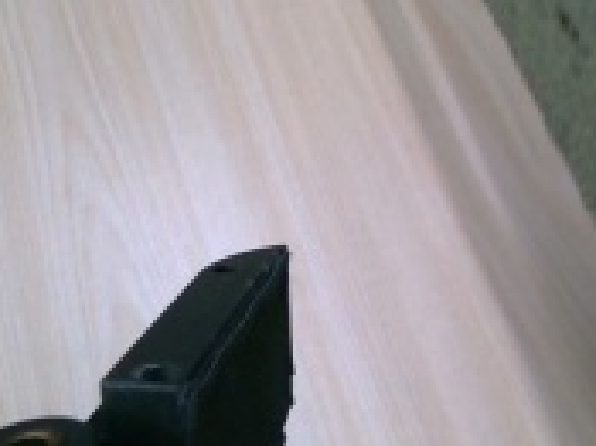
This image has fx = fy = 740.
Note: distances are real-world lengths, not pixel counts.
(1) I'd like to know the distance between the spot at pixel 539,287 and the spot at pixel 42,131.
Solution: 8.2 inches.
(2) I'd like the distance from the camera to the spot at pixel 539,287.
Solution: 9.6 inches.
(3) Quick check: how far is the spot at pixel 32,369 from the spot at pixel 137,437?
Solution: 9.2 inches.
